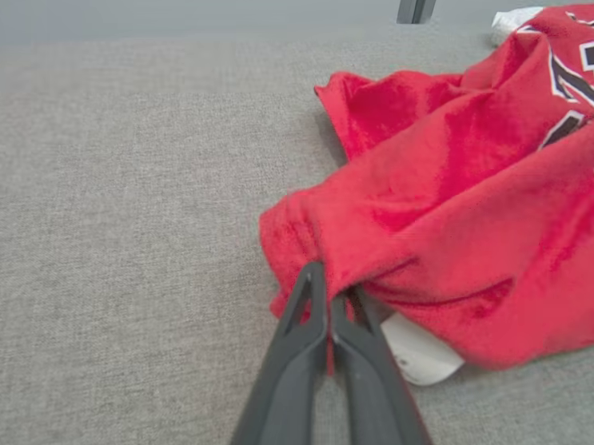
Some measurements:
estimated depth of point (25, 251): 18.9 cm.
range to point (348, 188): 14.1 cm.
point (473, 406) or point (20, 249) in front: Point (473, 406).
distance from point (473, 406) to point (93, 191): 20.5 cm.
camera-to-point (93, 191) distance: 21.2 cm.
